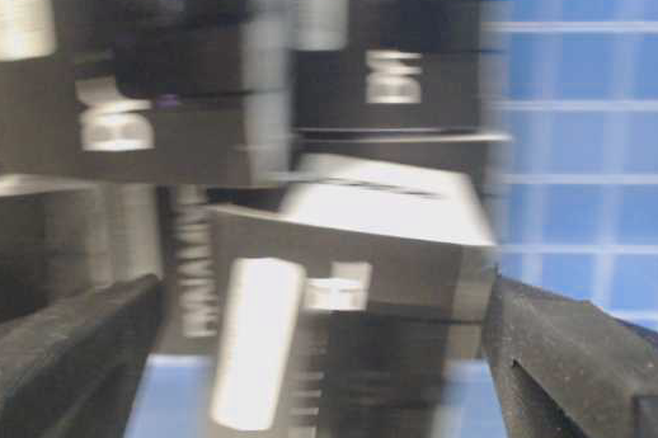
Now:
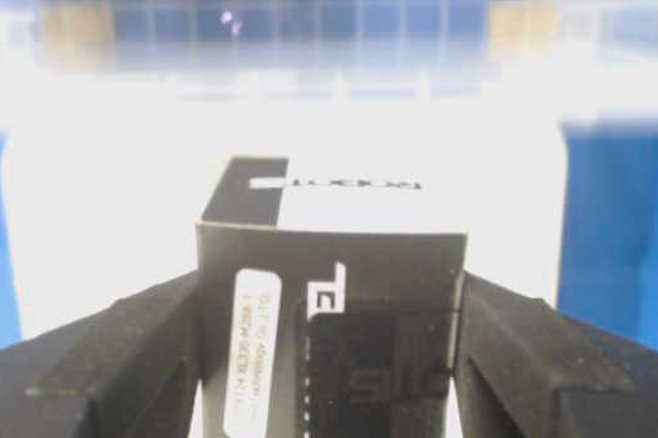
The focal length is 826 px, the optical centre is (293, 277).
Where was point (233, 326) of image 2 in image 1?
moved
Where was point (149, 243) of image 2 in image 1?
out of view
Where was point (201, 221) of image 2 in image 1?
moved
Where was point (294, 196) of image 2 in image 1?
moved
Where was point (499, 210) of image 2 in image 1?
out of view
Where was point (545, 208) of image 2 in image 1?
out of view
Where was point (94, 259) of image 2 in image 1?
out of view
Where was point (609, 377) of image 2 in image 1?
on the gripper
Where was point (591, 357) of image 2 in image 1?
on the gripper
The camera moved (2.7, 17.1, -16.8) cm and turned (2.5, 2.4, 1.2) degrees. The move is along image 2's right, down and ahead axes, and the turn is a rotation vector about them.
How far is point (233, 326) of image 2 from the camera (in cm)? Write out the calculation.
Same point in image 1: it moved, so can't triangulate
Depth ≈ 14.2 cm
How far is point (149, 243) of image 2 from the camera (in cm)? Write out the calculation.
Same point in image 1: out of view, so can't triangulate
Depth ≈ 40.5 cm
